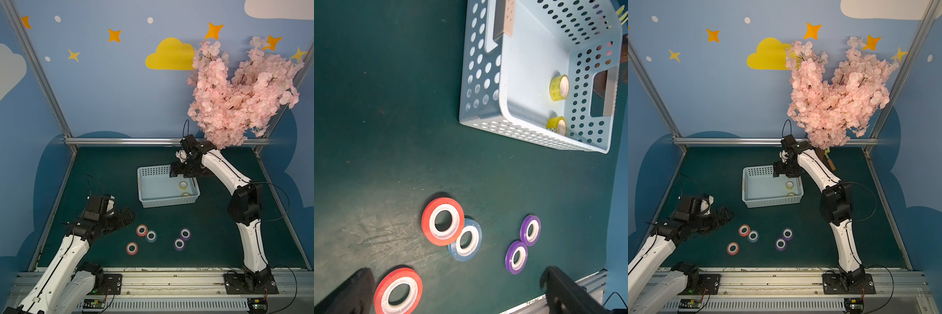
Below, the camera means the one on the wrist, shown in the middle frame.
To line the gripper up with the storage box at pixel column 483, row 81, it needs to move 0.024 metres to the right.
Moving straight along its axis, the tool tip reaches the level of the storage box at pixel column 483, row 81 after 0.131 metres.
In this camera frame, the fingers aim at the storage box at pixel column 483, row 81 once they move up.
